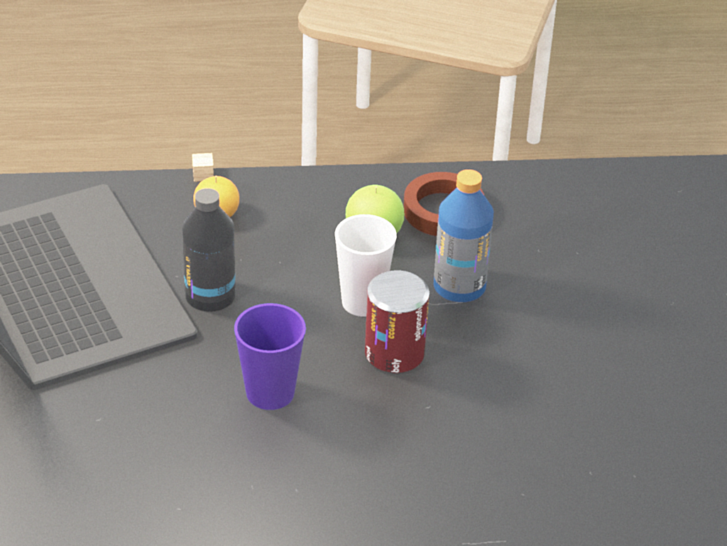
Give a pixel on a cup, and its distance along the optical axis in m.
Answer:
(270, 353), 2.090 m

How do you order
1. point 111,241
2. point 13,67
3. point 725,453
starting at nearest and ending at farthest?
point 725,453 → point 111,241 → point 13,67

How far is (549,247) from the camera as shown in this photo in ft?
7.90

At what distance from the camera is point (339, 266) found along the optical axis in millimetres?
2268

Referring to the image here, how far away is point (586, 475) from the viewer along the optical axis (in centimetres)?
210.8

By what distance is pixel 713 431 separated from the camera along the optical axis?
2166 mm

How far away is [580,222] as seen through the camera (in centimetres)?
244.8

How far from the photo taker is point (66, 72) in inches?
157.22

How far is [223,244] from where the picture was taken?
2.23 m

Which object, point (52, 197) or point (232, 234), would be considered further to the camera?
point (52, 197)

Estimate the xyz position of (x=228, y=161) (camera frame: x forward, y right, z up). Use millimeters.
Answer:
(3776, -280, 231)

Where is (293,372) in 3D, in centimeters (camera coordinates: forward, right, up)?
(213.8, -8.2, -11.7)

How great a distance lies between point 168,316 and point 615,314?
56.8cm

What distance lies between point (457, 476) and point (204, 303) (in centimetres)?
41.2

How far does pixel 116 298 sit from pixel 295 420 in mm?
302

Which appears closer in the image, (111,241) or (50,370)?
(50,370)

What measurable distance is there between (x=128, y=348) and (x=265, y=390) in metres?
0.20

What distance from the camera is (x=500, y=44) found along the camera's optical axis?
130.65 inches
